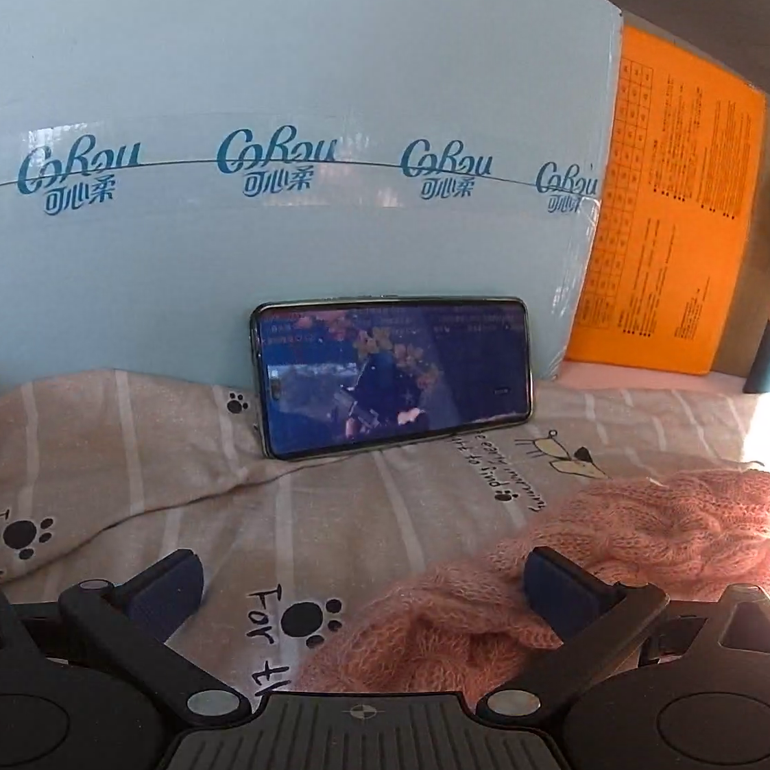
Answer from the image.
the phone near [380, 369] vs the orange board nearer: the phone
the phone near [380, 369] width, estimated: 7.3 cm
